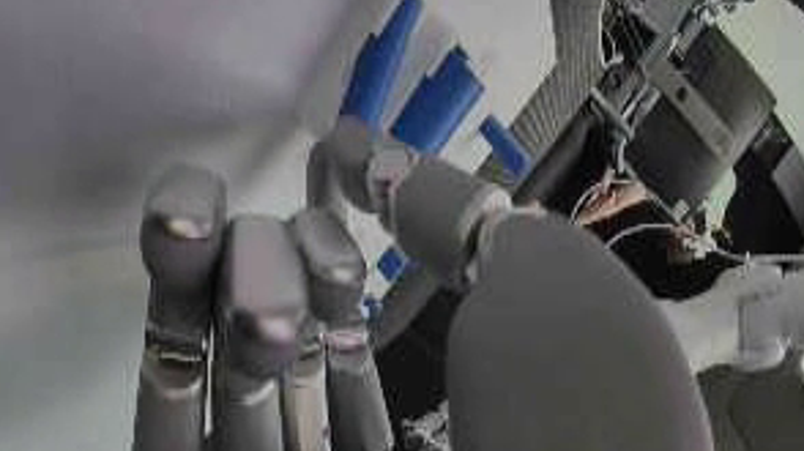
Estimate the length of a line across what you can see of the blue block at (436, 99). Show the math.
Real size ≈ 2.1 cm
Edge pixels: (419, 87), (462, 117)
Apparent size = √((462 − 419)² + (117 − 87)²) = 52 px
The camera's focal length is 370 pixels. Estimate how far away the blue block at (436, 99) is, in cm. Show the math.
Distance = focal length × real size / apparent size = 370 × 2.1 / 52 = 14.9 cm
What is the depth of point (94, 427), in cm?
15.0
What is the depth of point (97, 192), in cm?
8.5
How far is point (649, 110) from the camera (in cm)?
102.2
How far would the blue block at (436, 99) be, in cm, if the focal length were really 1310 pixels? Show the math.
Distance = focal length × real size / apparent size = 1310 × 2.1 / 52 = 52.9 cm
